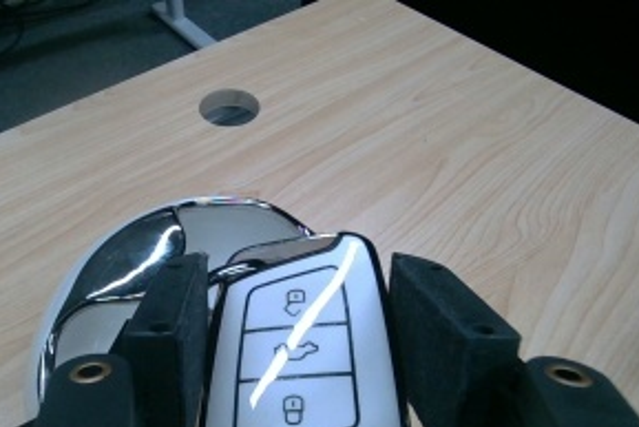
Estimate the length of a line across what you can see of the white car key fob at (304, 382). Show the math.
Real size ≈ 3.3 cm
Opposite edges: (211, 382), (394, 382)
Apparent size = 394 - 211 = 183 px
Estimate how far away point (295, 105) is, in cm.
39.6
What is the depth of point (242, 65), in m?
0.427
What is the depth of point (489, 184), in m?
0.347
